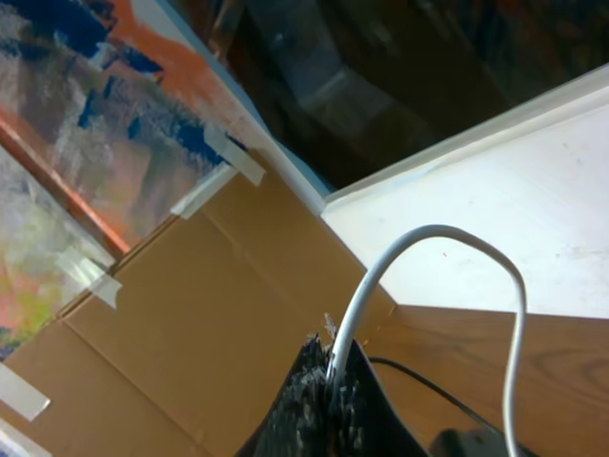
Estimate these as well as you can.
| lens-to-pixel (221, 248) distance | 1038 mm |
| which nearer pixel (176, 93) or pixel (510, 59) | pixel (176, 93) |
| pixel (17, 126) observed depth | 926 mm |
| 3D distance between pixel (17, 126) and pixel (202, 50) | 472 mm |
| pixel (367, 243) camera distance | 1065 mm |
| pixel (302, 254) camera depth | 1111 mm |
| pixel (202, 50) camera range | 1100 mm |
